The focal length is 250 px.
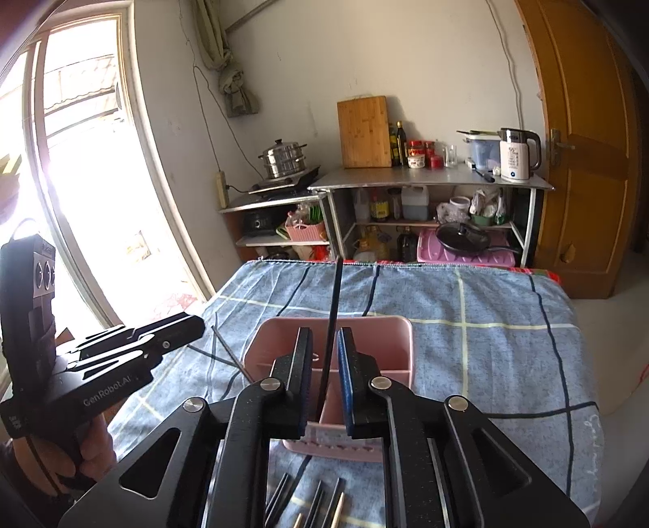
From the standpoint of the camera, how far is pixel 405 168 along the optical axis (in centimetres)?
124.1

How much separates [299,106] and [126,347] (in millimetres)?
1699

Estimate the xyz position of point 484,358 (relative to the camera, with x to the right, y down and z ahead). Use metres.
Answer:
(0.227, 0.119, 0.282)

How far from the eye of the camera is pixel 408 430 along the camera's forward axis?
0.056 m

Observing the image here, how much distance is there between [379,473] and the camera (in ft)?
0.659

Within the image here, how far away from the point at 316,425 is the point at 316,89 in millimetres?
1685

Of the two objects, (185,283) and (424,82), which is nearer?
(424,82)

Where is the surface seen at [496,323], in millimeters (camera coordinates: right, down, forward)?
(275, 81, 322)

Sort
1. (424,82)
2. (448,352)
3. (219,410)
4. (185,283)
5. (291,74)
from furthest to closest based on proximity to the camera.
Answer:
(185,283) → (291,74) → (424,82) → (448,352) → (219,410)

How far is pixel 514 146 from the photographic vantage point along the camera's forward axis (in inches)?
27.81

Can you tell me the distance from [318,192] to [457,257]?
2.518 ft

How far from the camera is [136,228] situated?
10.242 feet

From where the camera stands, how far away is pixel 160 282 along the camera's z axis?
7.993 feet

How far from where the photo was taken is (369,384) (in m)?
0.079

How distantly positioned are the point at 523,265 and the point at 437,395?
1135 mm

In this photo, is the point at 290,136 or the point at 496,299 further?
the point at 290,136

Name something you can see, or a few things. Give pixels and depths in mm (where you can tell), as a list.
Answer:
- black chopstick [331, 325]
- thin dark stick [229, 351]
- cloth [467, 345]: 310 mm
- bright window [81, 163]
- holder [365, 329]: 229 mm

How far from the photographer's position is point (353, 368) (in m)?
0.090
